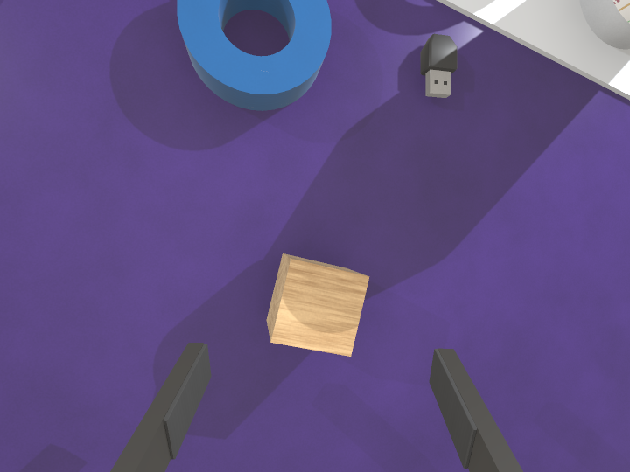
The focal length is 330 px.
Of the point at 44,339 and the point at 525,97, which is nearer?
the point at 44,339

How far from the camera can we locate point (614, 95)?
198mm

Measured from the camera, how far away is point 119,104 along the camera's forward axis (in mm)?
146

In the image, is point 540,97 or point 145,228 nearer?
point 145,228

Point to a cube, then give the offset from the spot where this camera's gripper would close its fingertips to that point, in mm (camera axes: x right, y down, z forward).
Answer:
[316,306], offset (-1, -18, 10)

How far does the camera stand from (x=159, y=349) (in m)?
0.150

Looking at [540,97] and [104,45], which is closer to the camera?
[104,45]

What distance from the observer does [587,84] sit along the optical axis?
0.638 feet

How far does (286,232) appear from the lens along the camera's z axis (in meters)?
0.161

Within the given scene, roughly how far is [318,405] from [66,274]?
0.429 ft

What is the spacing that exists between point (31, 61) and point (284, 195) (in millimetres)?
120

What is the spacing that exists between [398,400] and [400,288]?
59 millimetres

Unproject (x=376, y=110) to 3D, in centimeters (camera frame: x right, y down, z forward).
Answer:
(3.2, -6.5, 16.9)

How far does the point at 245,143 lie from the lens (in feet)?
0.513

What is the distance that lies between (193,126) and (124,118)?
0.096 ft

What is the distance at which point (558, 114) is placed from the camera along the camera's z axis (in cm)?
19.1

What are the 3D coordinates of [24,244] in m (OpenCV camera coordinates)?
(-0.123, 0.004, 0.139)

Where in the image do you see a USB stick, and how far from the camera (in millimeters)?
(438, 65), 165 millimeters

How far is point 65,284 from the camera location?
14.2cm
